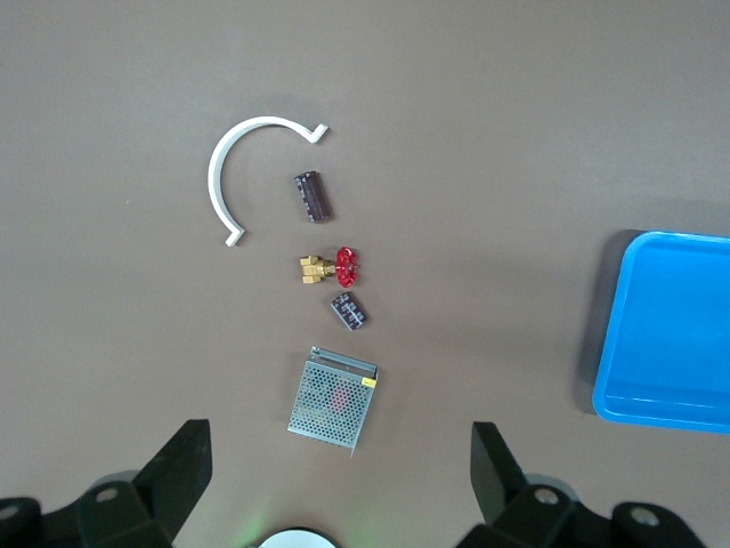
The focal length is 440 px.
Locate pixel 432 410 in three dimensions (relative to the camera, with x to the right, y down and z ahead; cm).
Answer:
(9.3, 19.1, 64.1)

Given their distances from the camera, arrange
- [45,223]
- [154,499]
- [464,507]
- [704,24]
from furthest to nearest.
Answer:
1. [464,507]
2. [45,223]
3. [704,24]
4. [154,499]

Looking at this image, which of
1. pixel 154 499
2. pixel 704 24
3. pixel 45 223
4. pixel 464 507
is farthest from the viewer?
pixel 464 507

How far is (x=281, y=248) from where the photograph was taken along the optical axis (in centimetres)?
60.2

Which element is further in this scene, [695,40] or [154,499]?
[695,40]

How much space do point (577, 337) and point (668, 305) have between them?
12.6 cm

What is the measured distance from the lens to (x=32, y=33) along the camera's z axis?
0.558m

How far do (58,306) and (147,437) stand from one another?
0.764ft

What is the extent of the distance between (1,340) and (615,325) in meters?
0.863

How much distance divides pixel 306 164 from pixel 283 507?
518mm

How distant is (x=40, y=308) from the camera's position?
0.631 metres

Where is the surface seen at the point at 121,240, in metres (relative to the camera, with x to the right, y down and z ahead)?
(-0.342, -0.053, 0.608)

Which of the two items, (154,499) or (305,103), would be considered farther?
(305,103)

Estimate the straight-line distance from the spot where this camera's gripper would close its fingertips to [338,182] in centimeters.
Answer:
45.9

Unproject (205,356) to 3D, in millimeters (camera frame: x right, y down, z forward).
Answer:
(-236, 113, 638)

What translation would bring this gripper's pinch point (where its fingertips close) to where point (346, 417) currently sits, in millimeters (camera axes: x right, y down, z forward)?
(-21, 129, 447)

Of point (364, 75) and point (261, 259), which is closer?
point (364, 75)

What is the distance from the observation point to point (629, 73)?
541 millimetres

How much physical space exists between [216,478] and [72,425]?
0.233 metres

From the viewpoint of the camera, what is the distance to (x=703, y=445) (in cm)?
63.7

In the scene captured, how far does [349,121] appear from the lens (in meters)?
0.566

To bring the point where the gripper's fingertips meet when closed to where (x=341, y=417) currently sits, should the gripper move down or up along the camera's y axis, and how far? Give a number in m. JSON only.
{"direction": "down", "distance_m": 0.129}

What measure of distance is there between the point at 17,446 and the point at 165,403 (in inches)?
9.91

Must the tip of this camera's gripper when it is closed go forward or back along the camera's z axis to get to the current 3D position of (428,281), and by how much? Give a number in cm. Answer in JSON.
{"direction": "forward", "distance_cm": 43.9}

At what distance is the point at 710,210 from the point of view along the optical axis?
22.48 inches

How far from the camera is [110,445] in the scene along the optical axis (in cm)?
67.2

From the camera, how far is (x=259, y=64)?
555 millimetres
